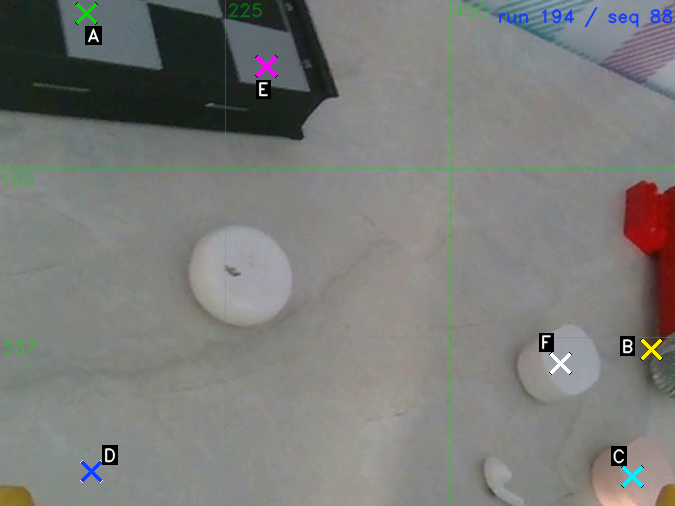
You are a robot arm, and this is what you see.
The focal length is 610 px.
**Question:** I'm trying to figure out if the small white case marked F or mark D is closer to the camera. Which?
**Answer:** Closer: mark D

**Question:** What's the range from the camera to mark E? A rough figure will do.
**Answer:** About 12 in from the camera.

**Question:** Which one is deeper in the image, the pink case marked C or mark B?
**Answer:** Mark B lies farther out.

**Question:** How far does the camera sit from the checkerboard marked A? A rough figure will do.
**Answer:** 11 in.

